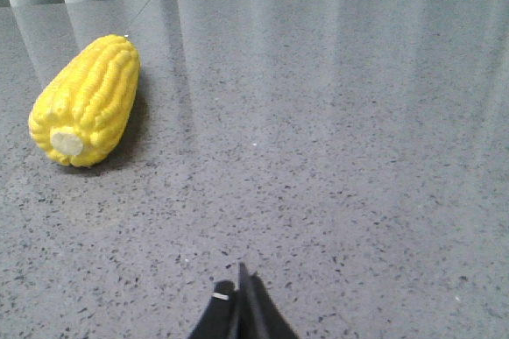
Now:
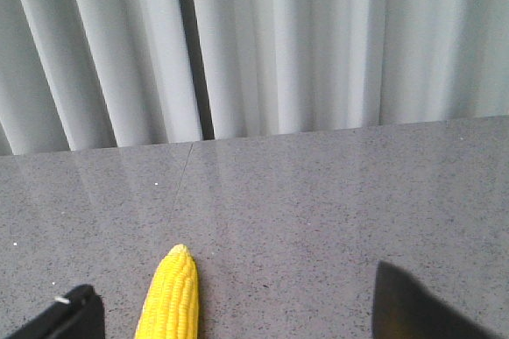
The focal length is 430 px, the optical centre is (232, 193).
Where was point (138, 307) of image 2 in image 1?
hidden
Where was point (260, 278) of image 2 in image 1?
[217, 77]
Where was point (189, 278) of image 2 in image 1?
[127, 51]
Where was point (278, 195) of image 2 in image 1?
[243, 26]
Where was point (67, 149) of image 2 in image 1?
[6, 5]
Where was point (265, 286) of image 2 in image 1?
[222, 82]
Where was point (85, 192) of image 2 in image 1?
[20, 29]
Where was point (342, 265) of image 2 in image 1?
[313, 66]
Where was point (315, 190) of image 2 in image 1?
[286, 22]
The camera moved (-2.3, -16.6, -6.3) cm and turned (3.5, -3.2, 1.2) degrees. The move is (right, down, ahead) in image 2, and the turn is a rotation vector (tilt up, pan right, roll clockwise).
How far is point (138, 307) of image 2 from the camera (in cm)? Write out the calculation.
In image 1: hidden, so can't triangulate
Depth: about 43.1 cm
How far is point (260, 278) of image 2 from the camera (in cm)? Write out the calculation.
In image 1: (217, 77)
Lens distortion: small
Without the rotation = (217, 77) rotated by (-3.5, 3.2, -1.2) degrees = (239, 105)
Parallax in y = 105 - 278 = -173 px
Pixels from centre = 105 - 193 = -88 px
Depth = (focal length * move down - pixels from centre * move ahead) / parallax = (430 * (-16.6) - (-88) * (-6.3)) / (-173) = (-7138 - 554.4) / (-173) = -7692.4 / (-173) = 44.5 cm
